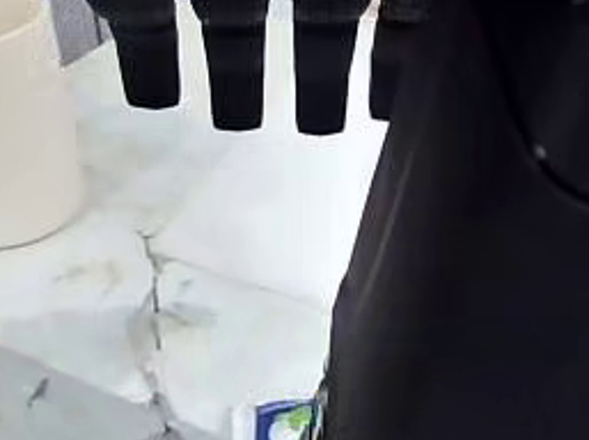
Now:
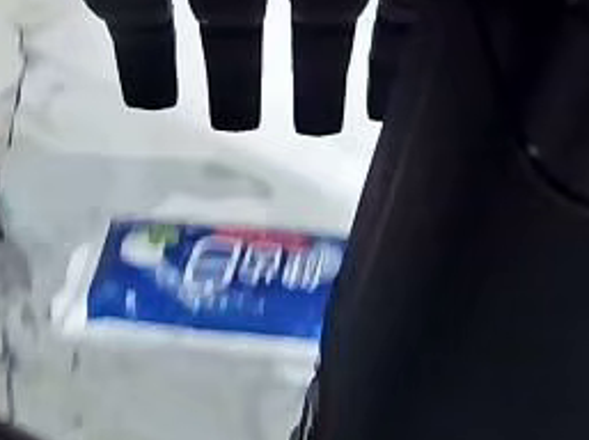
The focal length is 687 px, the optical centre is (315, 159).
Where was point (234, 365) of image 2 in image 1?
out of view
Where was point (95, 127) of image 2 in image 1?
[221, 316]
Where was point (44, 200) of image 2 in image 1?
[195, 394]
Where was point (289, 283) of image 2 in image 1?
out of view
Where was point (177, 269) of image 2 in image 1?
out of view
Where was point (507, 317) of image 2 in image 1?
on the gripper
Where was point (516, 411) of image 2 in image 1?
on the gripper
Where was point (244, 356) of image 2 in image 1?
out of view
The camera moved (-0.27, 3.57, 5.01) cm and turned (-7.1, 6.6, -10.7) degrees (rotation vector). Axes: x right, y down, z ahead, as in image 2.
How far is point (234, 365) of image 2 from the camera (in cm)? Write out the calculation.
In image 1: out of view, so can't triangulate
Depth by eye ~ 22.9 cm
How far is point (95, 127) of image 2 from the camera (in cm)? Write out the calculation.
In image 1: (221, 316)
Lens distortion: small
Without the rotation = (221, 316) rotated by (7.1, -6.6, 10.7) degrees = (122, 204)
Parallax in y = 204 - 127 = 77 px
Pixels from centre = 204 - 159 = 45 px
Depth = (focal length * move down - pixels from centre * move ahead) / parallax = (687 * 3.57 - 45 * 5.01) / 77 = (2452.59 - 225.45) / 77 = 2227.14 / 77 = 28.9 cm
